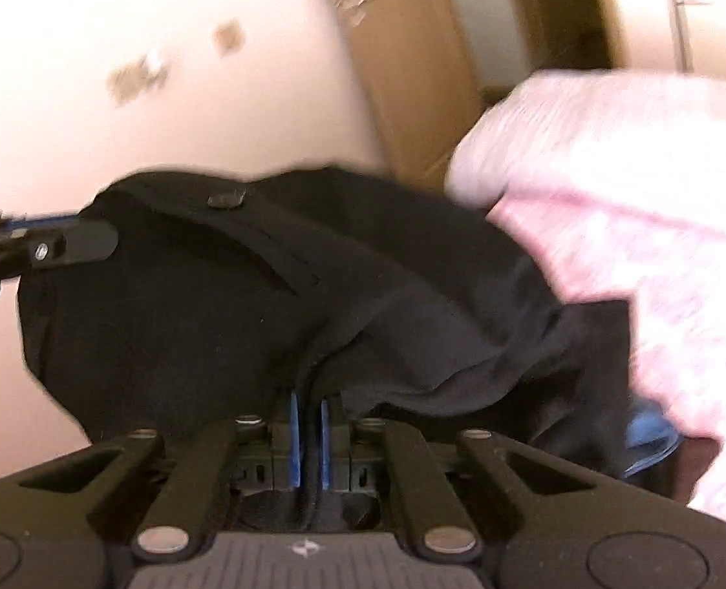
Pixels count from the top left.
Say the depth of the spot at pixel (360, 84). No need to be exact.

Roughly 1.9 m from the viewpoint.

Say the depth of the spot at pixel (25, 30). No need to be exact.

Roughly 0.9 m from the viewpoint.

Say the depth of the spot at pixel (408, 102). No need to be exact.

Roughly 2.0 m from the viewpoint.

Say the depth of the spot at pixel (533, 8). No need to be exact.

Roughly 3.2 m from the viewpoint.

